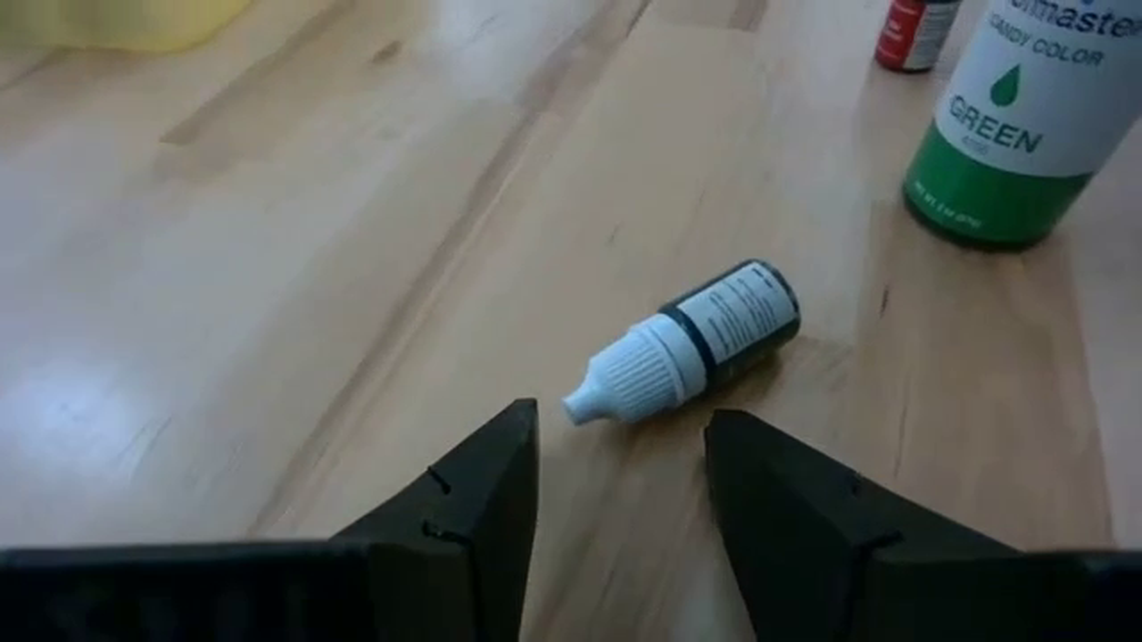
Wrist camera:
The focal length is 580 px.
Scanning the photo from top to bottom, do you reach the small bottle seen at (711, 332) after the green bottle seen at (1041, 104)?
yes
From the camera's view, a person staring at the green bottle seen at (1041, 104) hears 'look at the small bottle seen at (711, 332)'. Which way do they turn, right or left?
left
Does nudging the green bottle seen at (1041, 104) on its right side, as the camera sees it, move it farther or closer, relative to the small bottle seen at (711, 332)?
closer
